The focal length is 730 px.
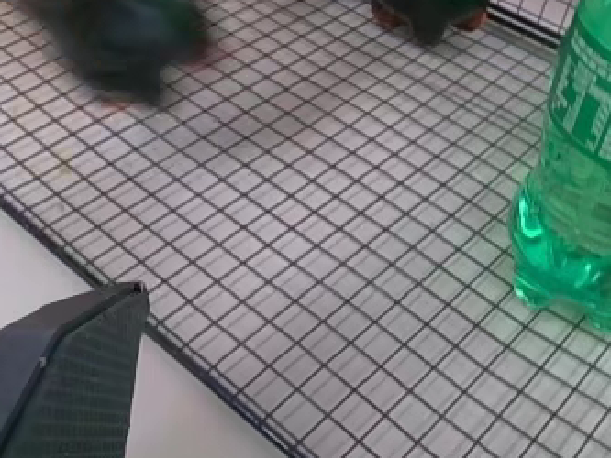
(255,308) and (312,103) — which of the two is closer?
(255,308)

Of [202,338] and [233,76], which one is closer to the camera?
[202,338]

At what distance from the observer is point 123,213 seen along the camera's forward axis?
0.938 ft

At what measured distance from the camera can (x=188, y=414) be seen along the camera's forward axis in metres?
0.224

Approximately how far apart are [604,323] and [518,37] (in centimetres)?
20.1

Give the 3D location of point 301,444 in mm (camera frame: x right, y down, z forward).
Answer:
(-1, 66, 219)

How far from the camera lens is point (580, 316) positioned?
0.257 meters

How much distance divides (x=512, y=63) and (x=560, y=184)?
174 mm

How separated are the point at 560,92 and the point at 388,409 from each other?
0.110 metres

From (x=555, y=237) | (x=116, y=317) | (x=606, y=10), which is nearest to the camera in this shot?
(x=116, y=317)

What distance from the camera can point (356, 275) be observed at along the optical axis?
0.884ft

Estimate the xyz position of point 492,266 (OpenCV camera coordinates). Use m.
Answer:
(0.072, 0.015, 0.277)

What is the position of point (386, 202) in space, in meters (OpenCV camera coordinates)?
(0.034, -0.011, 0.299)

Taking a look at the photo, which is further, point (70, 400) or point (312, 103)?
point (312, 103)

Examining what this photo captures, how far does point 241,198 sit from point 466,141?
0.358 ft

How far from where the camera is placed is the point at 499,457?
22.0 centimetres

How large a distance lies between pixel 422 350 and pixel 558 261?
0.055 m

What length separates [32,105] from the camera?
332mm

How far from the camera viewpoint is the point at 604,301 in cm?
24.1

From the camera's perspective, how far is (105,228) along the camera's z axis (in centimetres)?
27.9

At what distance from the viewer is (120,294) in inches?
3.75

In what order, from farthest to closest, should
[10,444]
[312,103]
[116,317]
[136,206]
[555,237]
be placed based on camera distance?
[312,103] → [136,206] → [555,237] → [116,317] → [10,444]

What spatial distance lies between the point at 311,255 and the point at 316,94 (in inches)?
4.15
